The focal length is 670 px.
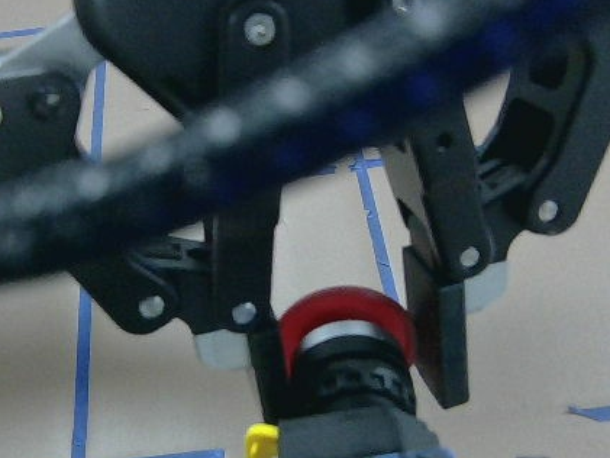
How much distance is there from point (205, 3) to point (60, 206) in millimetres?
42

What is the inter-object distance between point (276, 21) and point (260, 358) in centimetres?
7.3

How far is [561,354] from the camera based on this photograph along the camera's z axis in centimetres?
49.2

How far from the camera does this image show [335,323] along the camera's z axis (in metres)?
0.165

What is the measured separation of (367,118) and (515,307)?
0.448 metres

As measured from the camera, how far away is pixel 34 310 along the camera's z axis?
522 mm

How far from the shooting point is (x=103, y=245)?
103mm

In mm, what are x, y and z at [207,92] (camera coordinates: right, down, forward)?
(-18, -25, 122)

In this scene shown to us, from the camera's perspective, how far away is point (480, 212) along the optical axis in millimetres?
145

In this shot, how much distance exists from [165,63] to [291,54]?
0.073ft

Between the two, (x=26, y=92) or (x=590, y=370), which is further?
(x=590, y=370)

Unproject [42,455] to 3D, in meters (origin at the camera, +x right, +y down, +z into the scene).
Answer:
(-0.182, 0.158, 0.457)

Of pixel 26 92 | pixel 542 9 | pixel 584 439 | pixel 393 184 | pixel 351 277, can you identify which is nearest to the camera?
pixel 542 9

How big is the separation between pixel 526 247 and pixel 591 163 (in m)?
0.414

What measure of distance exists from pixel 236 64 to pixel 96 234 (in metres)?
0.039

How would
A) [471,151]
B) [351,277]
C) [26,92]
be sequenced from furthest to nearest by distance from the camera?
[351,277], [471,151], [26,92]

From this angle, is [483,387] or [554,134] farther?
[483,387]

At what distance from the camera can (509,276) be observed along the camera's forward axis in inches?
20.88

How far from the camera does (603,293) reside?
51.9 centimetres

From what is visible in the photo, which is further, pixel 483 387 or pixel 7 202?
pixel 483 387

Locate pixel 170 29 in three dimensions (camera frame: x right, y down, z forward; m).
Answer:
(-0.023, -0.034, 0.114)

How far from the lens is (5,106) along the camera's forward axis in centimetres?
11.6

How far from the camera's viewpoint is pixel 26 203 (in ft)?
0.323
